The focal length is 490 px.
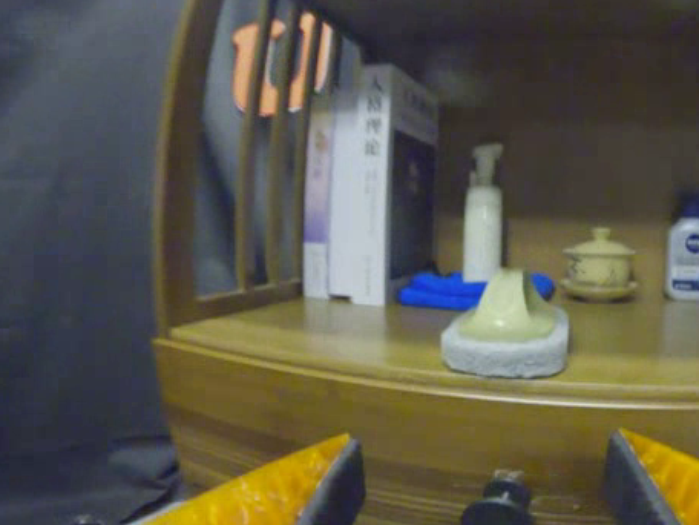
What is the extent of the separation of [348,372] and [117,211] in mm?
1041

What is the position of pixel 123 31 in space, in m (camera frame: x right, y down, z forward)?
(-0.643, -0.651, 1.046)

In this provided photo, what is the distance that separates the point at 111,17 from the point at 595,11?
115.3cm

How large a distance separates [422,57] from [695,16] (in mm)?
357

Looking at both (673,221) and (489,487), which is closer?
(489,487)

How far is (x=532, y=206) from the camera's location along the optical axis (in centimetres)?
55.5

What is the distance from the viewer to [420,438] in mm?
258

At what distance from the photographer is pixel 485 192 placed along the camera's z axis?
534 millimetres

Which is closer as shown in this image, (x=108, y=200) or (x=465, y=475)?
(x=465, y=475)

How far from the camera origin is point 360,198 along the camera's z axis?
0.48 m

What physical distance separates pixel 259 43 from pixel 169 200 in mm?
212

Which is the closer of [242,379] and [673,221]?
[242,379]

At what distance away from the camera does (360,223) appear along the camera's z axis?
1.590ft

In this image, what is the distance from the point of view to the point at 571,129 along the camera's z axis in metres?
0.53

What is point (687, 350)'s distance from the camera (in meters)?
0.27

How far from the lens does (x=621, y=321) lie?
37.5 centimetres

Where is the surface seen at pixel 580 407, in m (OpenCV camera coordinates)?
(0.111, 0.086, 0.219)

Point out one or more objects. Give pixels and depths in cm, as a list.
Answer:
- cabinet (552, 413): 22.5 cm
